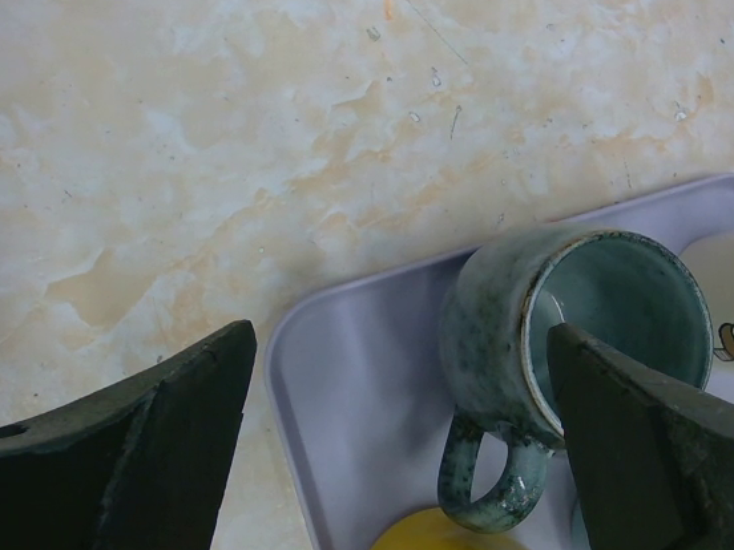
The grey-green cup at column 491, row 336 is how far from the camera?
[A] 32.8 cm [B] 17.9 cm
[B]

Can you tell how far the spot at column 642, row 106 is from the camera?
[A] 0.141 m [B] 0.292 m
[B]

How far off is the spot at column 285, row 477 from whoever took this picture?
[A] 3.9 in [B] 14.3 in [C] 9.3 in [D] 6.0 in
[C]

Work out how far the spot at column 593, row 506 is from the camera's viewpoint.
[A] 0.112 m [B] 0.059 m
[A]

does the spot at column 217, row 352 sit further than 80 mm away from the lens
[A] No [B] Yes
[B]

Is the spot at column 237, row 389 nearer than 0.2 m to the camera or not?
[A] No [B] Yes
[B]

